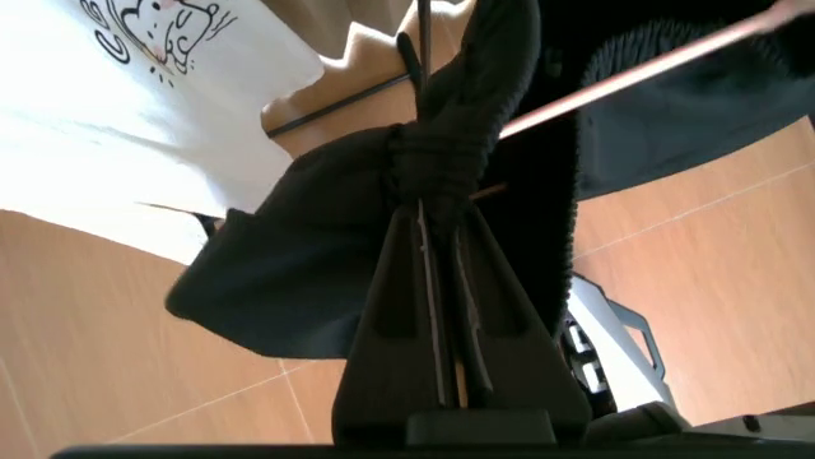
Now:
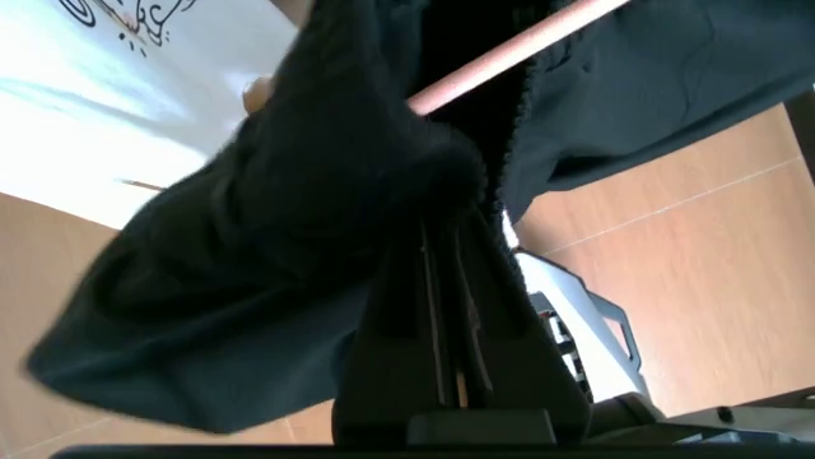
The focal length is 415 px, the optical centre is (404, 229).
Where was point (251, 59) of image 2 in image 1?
[270, 80]
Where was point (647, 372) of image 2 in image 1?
[672, 382]
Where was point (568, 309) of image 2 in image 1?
[588, 318]
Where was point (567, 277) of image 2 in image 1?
[586, 286]
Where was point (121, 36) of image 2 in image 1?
[152, 69]
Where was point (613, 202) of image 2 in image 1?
[630, 209]
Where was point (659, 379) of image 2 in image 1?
[685, 388]
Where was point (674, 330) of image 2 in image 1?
[698, 338]
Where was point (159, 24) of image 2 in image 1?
[185, 54]
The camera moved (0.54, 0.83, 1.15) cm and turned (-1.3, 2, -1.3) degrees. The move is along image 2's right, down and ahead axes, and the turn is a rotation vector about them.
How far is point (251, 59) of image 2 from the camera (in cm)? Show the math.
In image 1: (270, 80)
Lens distortion: small
Without the rotation = (270, 80) rotated by (1.3, -2, 1.3) degrees = (256, 64)
Shift in x = 256 - 251 = 5 px, too small to triangulate
Depth by eye ≈ 77.4 cm
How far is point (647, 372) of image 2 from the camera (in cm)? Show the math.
In image 1: (672, 382)
Lens distortion: small
Without the rotation = (672, 382) rotated by (1.3, -2, 1.3) degrees = (647, 374)
Shift in y = 374 - 372 = 2 px, too small to triangulate
Depth by eye ≈ 114.6 cm
